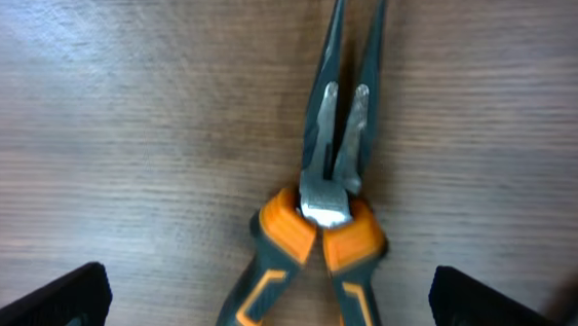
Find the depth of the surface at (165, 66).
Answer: 10.7 centimetres
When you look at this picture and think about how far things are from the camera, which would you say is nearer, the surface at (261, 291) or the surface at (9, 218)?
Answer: the surface at (261, 291)
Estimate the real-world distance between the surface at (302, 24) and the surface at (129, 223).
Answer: 10.0 centimetres
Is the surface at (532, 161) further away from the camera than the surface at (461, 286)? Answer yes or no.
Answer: yes
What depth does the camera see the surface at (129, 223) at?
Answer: 13.1 centimetres
